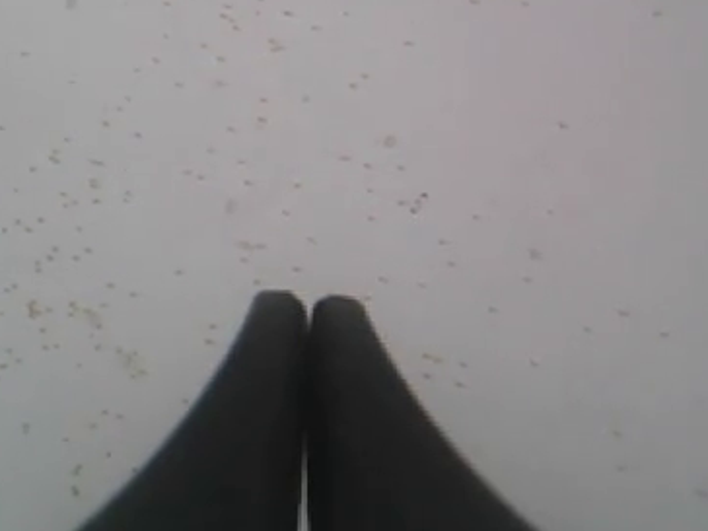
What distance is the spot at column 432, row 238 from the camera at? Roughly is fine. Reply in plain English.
Relative to the camera, the spot at column 432, row 238 sits at a depth of 12 in.
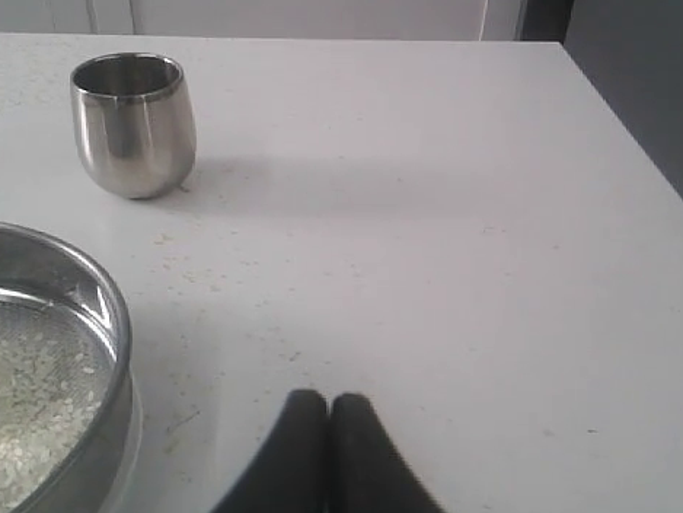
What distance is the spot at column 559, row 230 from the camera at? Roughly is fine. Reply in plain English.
Relative to the camera, the spot at column 559, row 230 sits at a depth of 18 in.
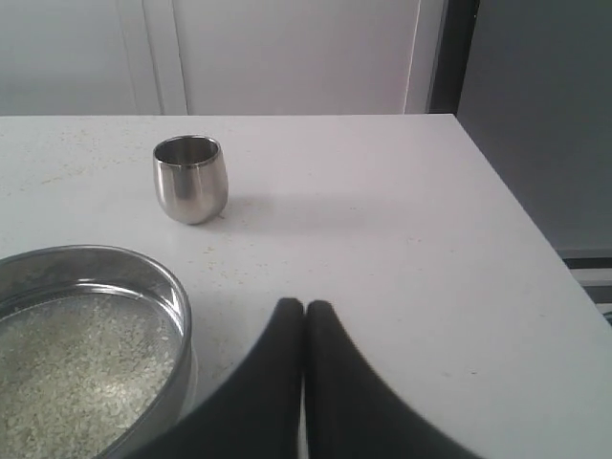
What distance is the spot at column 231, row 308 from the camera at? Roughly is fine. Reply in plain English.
Relative to the camera, the spot at column 231, row 308 sits at a depth of 16 in.
